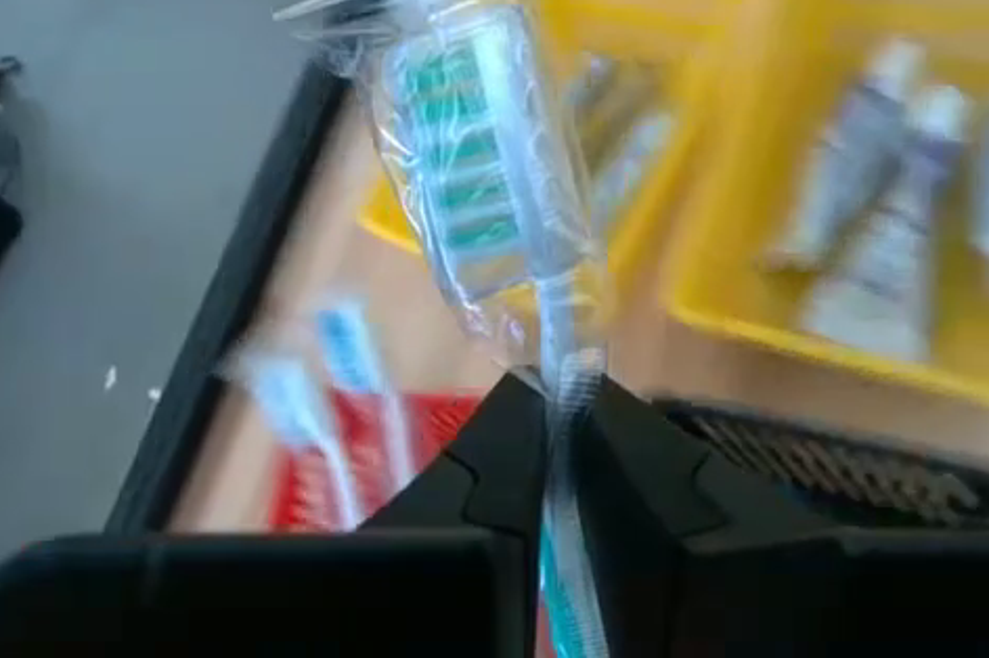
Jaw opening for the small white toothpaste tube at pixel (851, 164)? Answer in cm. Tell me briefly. 2.7 centimeters wide.
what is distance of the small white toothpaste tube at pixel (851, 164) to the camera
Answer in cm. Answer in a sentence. It's 24.4 centimeters away.
